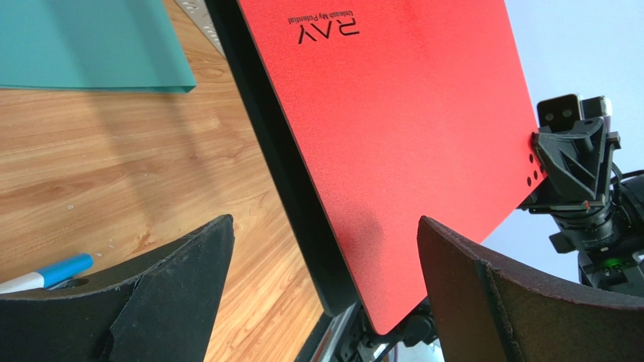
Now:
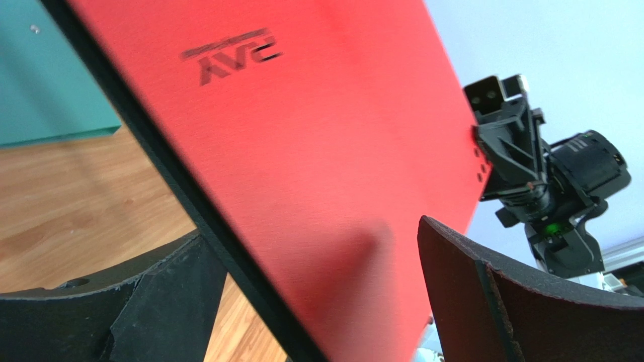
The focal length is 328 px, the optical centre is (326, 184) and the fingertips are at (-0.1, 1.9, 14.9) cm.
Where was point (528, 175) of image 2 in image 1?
[585, 192]
